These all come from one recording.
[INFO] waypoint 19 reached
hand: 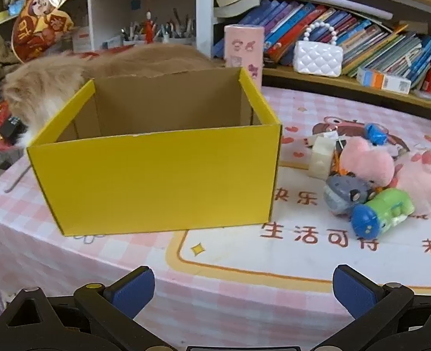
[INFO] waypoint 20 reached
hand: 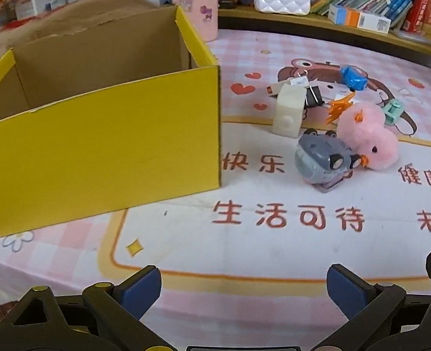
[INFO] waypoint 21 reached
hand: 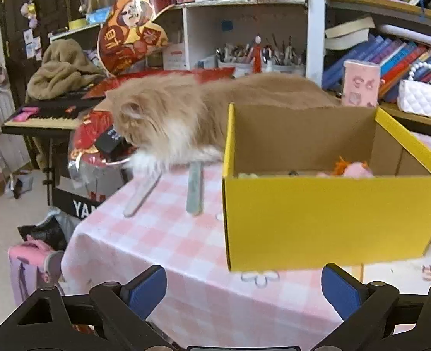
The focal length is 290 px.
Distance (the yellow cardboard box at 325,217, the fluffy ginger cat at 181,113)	12 inches
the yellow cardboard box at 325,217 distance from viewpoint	10 inches
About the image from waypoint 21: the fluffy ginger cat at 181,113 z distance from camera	19 inches
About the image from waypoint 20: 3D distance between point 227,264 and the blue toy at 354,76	14 inches
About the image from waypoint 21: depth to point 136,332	3 inches
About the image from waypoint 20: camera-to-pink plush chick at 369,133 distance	10 inches
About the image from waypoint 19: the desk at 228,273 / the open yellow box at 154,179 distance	4 inches
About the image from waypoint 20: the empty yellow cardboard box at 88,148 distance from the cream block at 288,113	8 inches
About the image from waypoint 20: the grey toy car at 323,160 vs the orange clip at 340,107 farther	The orange clip
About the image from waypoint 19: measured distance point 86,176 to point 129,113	8 inches
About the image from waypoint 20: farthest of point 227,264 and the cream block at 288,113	The cream block at 288,113
